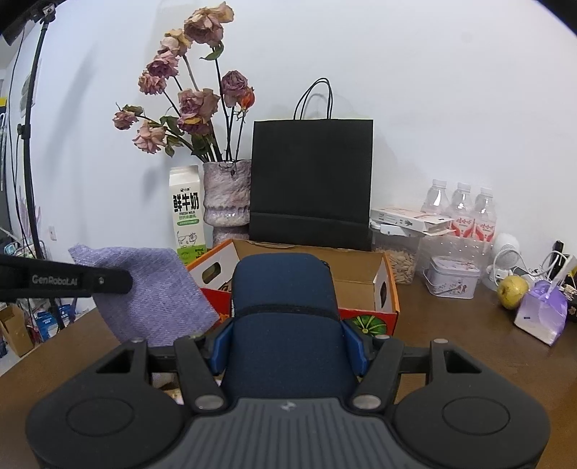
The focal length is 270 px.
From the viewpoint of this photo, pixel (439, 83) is 44 cm away.
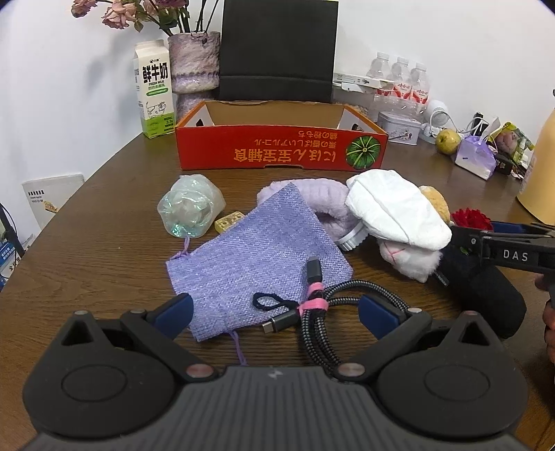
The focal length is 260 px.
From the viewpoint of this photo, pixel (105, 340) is 6 cm away.
